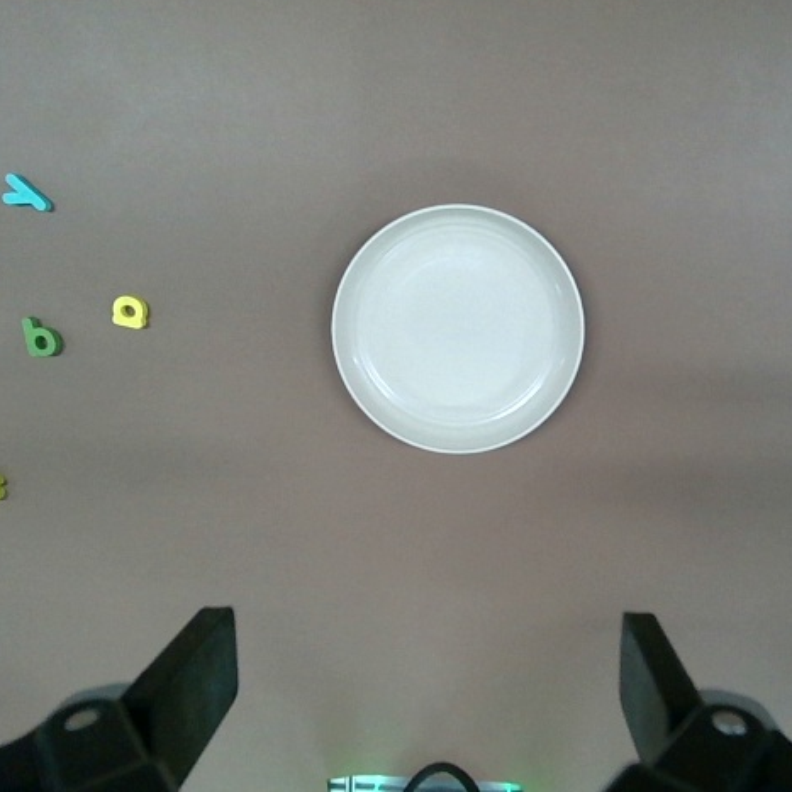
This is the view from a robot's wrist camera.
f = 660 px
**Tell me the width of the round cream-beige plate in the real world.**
200 millimetres.

